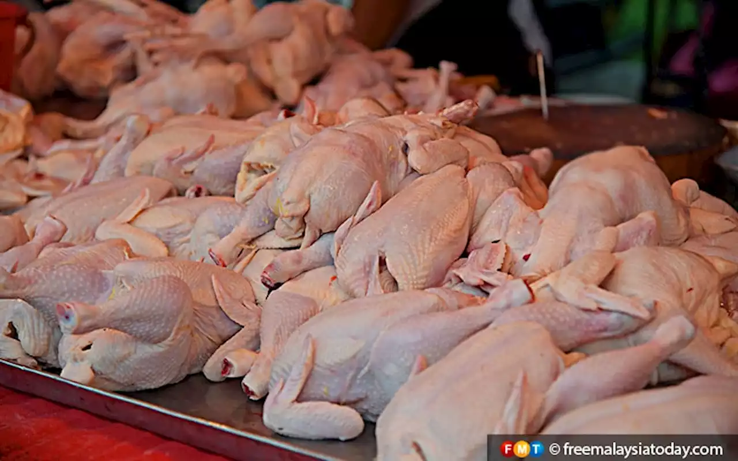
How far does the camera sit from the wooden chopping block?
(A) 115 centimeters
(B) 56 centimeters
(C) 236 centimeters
C
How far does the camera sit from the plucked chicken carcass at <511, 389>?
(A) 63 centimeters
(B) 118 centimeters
B
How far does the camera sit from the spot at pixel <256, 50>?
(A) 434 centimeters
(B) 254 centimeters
B
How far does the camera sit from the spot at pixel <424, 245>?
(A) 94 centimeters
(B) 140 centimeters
B
